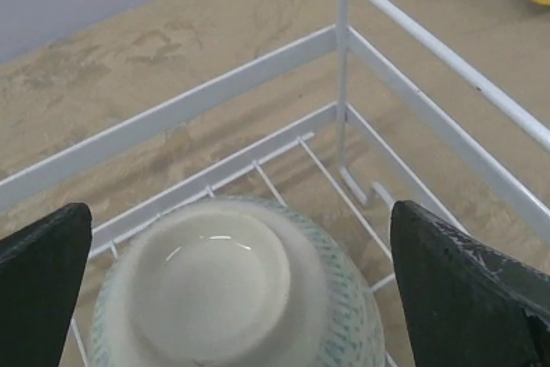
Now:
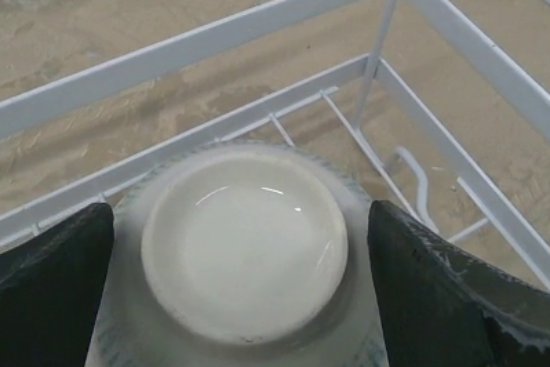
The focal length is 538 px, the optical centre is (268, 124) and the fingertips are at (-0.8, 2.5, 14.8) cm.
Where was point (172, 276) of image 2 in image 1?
[148, 315]
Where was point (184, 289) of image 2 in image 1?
[155, 324]
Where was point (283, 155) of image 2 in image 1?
[244, 208]
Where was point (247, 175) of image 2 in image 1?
[211, 230]
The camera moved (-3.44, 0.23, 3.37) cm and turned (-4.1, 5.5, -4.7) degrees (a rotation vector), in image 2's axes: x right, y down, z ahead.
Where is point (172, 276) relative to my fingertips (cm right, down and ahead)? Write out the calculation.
Same point in image 1: (148, 315)
Lens distortion: small
Without the rotation = (148, 315) rotated by (4.1, -5.5, 4.7) degrees = (82, 265)
Shift in x = 82 - 172 = -90 px
Pixels from centre = 82 - 268 = -186 px
Depth = (focal length * move right - pixels from centre * move ahead) / shift = (538 * (-3.44) - (-186) * 3.37) / (-90) = (-1850.72 - (-626.82)) / (-90) = -1223.9 / (-90) = 13.6 cm
Right of the camera = (x - centre x) * depth / focal length = (172 - 268) * 13.6 / 538 = -2.4 cm
Down from the camera = (y - centre y) * depth / focal length = (276 - 124) * 13.6 / 538 = 3.8 cm
From the fingertips = (right, down, depth) - fingertips = (-2.4, 3.8, 13.6) - (-0.8, 2.5, 14.8) = (-1.6, 1.3, -1.2) cm
Would closing now pinch that exact spot? yes
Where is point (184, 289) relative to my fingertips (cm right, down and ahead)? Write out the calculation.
Same point in image 1: (155, 324)
Lens distortion: small
Without the rotation = (155, 324) rotated by (4.1, -5.5, 4.7) degrees = (88, 274)
Shift in x = 88 - 184 = -96 px
Pixels from centre = 88 - 268 = -180 px
Depth = (focal length * move right - pixels from centre * move ahead) / shift = (538 * (-3.44) - (-180) * 3.37) / (-96) = (-1850.72 - (-606.6)) / (-96) = -1244.12 / (-96) = 13.0 cm
Right of the camera = (x - centre x) * depth / focal length = (184 - 268) * 13.0 / 538 = -2.0 cm
Down from the camera = (y - centre y) * depth / focal length = (289 - 124) * 13.0 / 538 = 4.0 cm
From the fingertips = (right, down, depth) - fingertips = (-2.0, 4.0, 13.0) - (-0.8, 2.5, 14.8) = (-1.2, 1.5, -1.8) cm
Would closing now pinch that exact spot? yes
